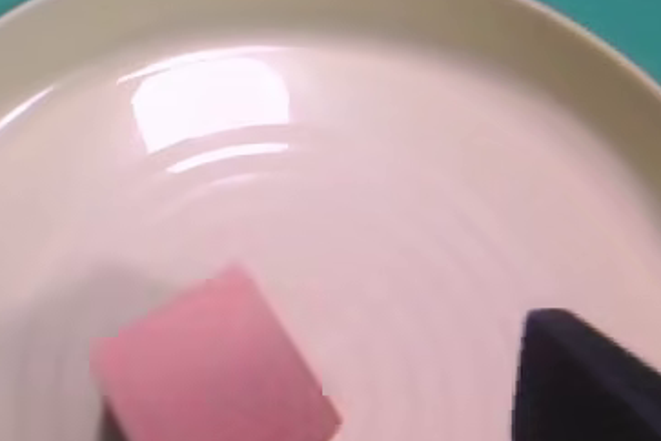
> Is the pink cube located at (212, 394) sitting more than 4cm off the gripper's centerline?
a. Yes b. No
b.
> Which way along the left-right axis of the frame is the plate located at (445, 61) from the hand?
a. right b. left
a.
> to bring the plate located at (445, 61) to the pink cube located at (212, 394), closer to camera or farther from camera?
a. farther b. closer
b.
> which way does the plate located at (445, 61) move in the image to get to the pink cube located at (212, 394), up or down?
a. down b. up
a.
